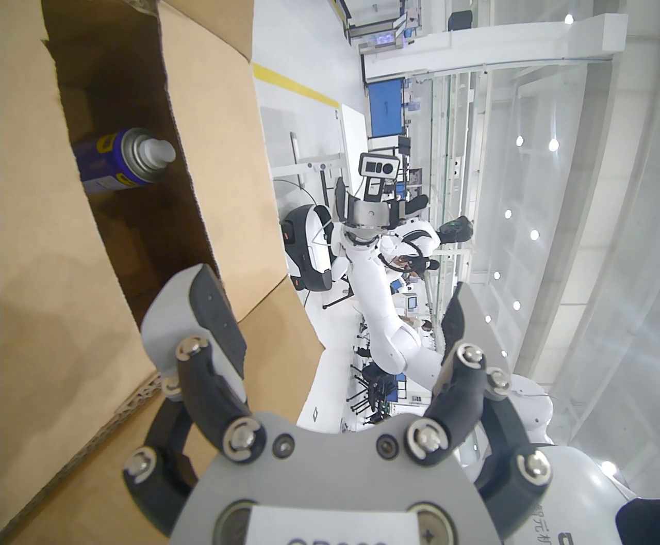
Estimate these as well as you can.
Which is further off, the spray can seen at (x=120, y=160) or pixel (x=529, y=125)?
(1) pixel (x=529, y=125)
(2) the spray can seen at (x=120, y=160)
1
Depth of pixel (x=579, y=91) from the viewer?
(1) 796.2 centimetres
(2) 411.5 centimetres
2
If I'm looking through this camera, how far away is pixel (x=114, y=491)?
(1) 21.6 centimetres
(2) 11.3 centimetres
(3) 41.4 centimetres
2
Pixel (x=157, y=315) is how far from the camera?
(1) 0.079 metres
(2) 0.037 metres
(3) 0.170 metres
1
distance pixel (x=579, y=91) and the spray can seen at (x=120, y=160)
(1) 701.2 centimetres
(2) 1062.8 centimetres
1
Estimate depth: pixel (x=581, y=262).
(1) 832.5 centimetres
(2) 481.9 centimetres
2
